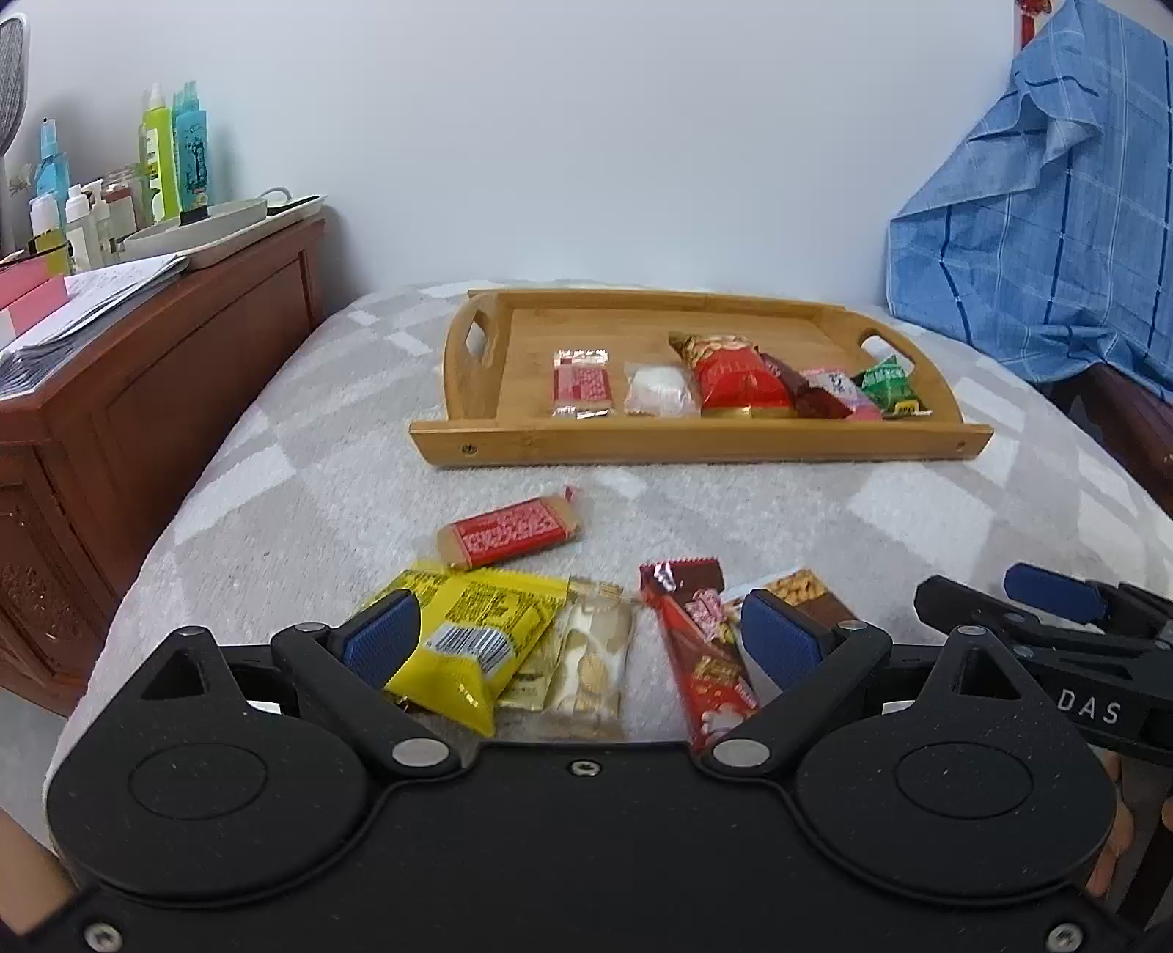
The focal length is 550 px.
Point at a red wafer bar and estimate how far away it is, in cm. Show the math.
Pixel: (510, 532)
Endpoints: (438, 555), (576, 513)
Apparent size = √((576 − 438)² + (555 − 513)²) = 144 px
True size ≈ 6.8 cm
Distance = focal length × true size / apparent size = 550 × 6.8 / 144 = 26.0 cm
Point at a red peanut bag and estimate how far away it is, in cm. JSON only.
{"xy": [737, 378], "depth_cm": 32.0}
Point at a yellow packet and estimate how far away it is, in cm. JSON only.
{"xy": [470, 646], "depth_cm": 18.2}
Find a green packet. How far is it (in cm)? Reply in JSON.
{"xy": [891, 382], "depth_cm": 33.5}
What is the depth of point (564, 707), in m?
0.182
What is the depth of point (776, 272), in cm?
72.1
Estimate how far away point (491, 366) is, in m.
0.369
